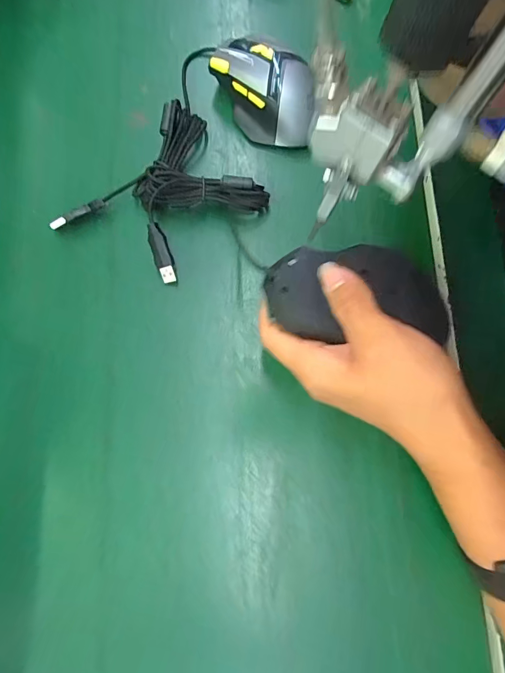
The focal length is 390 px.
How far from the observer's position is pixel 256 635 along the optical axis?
0.27 metres

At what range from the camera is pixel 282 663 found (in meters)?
0.27

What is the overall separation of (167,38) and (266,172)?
0.18 meters

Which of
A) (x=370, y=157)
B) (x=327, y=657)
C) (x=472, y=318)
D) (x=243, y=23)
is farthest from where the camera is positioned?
(x=243, y=23)

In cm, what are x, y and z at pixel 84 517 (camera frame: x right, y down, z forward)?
(-13.3, 14.4, 30.1)

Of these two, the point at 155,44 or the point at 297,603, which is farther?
the point at 155,44

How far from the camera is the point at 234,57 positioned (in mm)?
351

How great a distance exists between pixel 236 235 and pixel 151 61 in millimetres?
215

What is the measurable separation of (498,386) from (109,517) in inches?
13.03

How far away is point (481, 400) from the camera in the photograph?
0.31 metres

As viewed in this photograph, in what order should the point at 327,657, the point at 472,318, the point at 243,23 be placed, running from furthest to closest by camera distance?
the point at 243,23 > the point at 472,318 > the point at 327,657

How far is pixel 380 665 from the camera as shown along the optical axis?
10.46 inches

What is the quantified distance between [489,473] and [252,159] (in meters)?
0.31

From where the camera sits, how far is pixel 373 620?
0.27 metres

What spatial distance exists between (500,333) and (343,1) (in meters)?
0.36

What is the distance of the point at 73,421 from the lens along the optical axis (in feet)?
1.08

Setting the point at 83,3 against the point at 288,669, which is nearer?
the point at 288,669

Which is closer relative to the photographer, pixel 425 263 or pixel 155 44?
pixel 425 263

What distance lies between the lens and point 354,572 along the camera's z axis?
0.912 ft

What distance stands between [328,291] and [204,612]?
0.25 metres

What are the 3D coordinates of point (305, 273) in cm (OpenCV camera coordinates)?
(3.3, -3.8, 23.9)

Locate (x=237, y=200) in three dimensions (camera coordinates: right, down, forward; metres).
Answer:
(-0.012, -0.114, 0.332)

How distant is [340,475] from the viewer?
0.982 feet
